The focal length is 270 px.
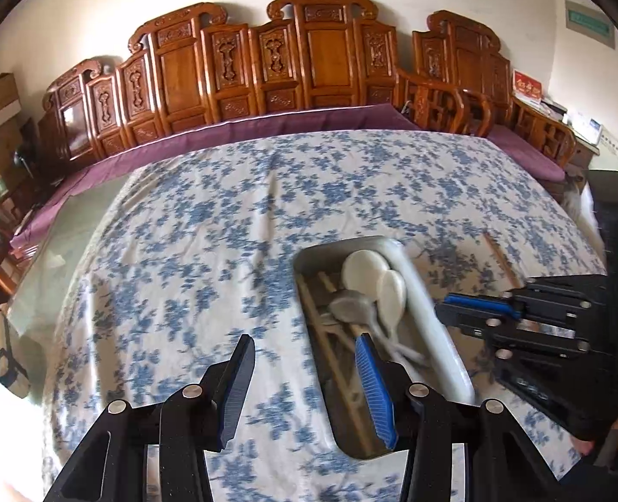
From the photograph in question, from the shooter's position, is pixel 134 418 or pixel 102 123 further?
pixel 102 123

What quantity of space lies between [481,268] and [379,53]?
120.1cm

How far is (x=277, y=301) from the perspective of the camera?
292 mm

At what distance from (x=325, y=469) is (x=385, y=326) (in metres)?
0.15

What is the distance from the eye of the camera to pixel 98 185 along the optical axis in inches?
22.64

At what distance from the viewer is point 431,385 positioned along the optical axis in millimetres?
211

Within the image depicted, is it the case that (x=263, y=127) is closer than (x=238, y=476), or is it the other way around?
(x=238, y=476)

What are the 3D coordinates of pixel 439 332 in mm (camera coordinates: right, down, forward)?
(117, 71, 207)

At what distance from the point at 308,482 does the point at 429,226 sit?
0.36 metres

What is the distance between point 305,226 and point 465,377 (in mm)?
281

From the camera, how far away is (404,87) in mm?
1008

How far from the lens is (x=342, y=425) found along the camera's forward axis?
0.19 m

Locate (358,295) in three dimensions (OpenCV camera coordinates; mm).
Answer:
(51, 45, 268)

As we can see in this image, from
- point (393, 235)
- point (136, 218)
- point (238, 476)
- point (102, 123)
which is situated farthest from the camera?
point (102, 123)

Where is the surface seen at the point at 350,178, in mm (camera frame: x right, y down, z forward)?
(74, -133, 463)

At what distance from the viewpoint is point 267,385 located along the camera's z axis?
0.745 feet

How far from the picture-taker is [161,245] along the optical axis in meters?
0.37

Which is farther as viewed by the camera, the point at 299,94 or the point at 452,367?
the point at 299,94

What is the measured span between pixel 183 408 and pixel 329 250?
0.23 meters

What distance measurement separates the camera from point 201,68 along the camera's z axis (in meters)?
0.95

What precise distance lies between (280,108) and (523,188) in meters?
1.05

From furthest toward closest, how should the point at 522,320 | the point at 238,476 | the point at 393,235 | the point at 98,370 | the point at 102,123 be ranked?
1. the point at 102,123
2. the point at 393,235
3. the point at 98,370
4. the point at 238,476
5. the point at 522,320

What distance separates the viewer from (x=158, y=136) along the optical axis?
108.4cm
